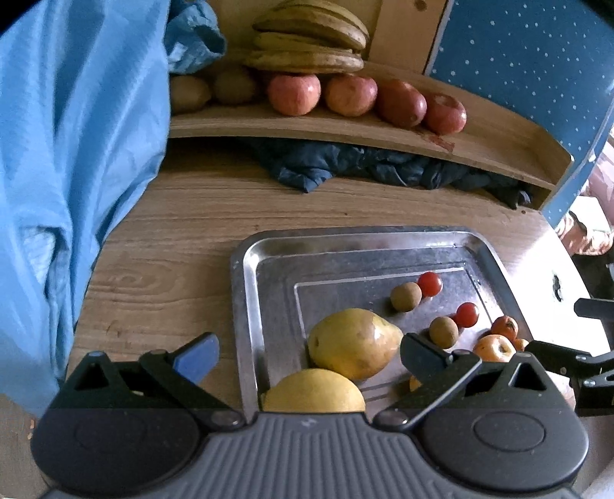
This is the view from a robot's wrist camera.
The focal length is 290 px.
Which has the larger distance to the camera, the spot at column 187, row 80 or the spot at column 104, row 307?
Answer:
spot at column 187, row 80
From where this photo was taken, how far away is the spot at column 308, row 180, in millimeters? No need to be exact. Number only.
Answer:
326
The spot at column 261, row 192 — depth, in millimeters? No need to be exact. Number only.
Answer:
321
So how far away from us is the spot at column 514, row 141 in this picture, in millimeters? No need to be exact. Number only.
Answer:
406
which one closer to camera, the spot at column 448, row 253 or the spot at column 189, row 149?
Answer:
spot at column 448, row 253
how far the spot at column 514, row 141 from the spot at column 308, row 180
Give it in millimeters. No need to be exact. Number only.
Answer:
431
